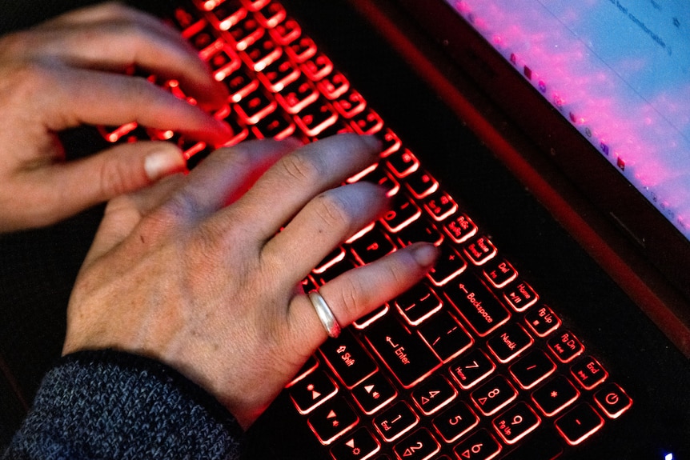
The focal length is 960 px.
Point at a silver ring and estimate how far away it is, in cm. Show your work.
Location: (325, 314)
Edges: (312, 290), (337, 336)
Span in the image = √((337 - 312)² + (336 - 290)²) = 52 px
Actual span ≈ 2.0 cm
Depth = focal length × actual span / span in the image = 960 × 2.0 / 52 = 36.9 cm
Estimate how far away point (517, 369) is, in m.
0.370
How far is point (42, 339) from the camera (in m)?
0.404
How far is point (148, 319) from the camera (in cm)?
36.6
